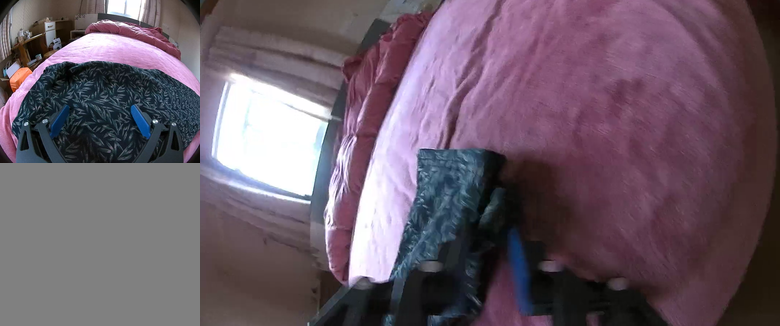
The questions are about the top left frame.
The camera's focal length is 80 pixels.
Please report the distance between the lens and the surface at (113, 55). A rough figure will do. It's roughly 227 millimeters from the lens.
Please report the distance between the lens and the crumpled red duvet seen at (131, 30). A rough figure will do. It's roughly 751 millimeters from the lens.
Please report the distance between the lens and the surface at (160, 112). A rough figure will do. It's roughly 95 millimeters from the lens.
